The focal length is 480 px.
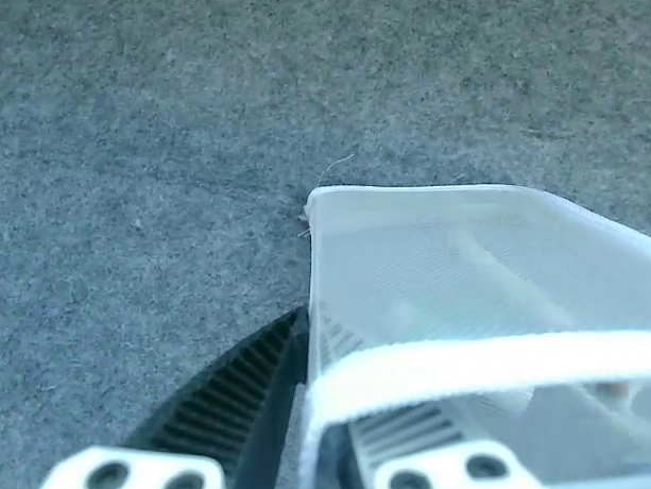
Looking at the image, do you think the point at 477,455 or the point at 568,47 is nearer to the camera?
the point at 477,455

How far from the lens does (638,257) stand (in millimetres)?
256

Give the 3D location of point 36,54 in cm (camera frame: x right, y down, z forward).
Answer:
(-19.0, -12.5, 31.6)

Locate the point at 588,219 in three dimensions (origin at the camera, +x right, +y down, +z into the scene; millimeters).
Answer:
(145, -14, 266)

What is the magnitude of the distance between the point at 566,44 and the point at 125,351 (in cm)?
31.4

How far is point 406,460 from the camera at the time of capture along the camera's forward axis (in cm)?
7.3

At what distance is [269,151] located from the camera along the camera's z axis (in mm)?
290

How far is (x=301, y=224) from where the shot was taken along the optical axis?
11.09 inches

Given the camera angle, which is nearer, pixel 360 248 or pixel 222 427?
pixel 222 427

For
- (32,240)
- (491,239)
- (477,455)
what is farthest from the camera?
(32,240)

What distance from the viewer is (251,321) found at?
0.28 m

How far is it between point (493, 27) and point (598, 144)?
0.09m

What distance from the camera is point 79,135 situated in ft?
1.00

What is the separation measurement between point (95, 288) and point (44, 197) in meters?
0.07

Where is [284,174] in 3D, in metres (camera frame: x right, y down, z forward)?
(-0.025, -0.042, 0.287)

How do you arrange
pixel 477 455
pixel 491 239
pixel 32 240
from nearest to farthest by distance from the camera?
pixel 477 455 < pixel 491 239 < pixel 32 240

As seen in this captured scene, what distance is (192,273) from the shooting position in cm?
28.4

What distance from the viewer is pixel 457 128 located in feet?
0.92

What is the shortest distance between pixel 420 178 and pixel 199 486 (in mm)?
232

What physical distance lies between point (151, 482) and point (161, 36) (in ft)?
0.99

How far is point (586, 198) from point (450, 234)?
0.08 metres

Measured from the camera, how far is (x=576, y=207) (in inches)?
10.58

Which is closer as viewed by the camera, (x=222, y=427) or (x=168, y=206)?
(x=222, y=427)
